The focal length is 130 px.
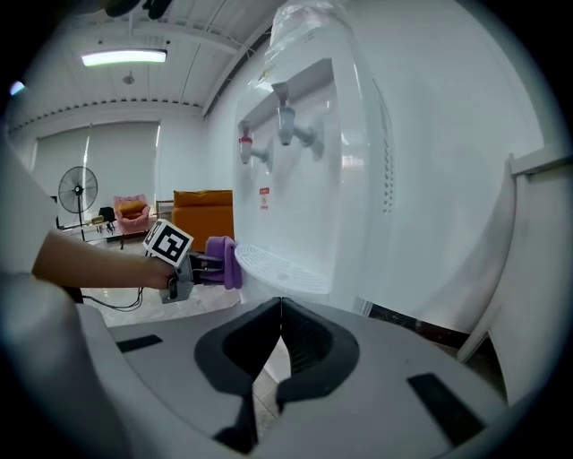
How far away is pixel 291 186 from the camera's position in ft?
0.67

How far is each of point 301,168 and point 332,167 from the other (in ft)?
0.17

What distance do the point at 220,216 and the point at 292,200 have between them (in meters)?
0.98

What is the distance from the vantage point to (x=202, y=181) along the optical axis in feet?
8.16

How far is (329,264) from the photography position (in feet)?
0.55

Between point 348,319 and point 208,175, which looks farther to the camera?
point 208,175

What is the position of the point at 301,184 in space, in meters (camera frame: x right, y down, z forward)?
(0.024, -0.068, 0.189)

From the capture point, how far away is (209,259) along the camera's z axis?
0.903 ft

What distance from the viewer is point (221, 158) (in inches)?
68.34

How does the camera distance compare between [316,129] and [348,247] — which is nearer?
[348,247]

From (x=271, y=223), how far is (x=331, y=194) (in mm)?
126

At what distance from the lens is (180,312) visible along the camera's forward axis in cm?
54.8

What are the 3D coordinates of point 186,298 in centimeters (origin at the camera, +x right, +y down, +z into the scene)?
(-21.5, 14.9, 24.0)

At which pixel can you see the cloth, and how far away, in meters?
[234,267], 0.330 meters

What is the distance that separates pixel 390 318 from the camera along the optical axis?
467 mm

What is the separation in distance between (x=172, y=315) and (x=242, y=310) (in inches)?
31.45

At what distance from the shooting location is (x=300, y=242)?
0.660 feet

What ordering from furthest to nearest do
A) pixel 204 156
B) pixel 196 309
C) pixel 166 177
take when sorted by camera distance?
pixel 204 156 > pixel 166 177 > pixel 196 309
